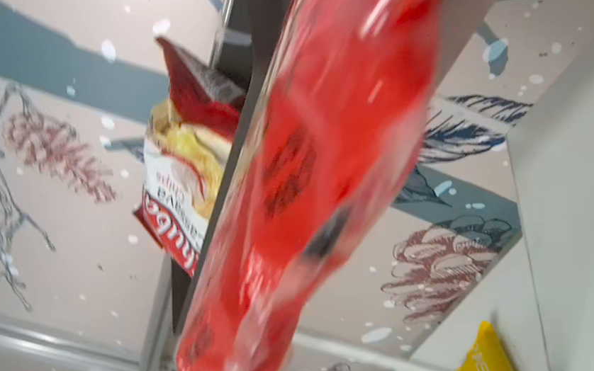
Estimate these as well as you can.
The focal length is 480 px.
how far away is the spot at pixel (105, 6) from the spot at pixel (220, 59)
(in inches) It's about 6.2 inches.
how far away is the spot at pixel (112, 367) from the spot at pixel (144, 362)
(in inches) It's about 3.2 inches.
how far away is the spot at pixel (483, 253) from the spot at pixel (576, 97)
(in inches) It's about 16.2 inches.
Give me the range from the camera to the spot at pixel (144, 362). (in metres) Looks like 0.943 metres.
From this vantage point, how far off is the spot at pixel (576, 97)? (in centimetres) The camera is 30.6 centimetres from the spot at pixel (576, 97).
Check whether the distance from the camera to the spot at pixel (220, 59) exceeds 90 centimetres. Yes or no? no
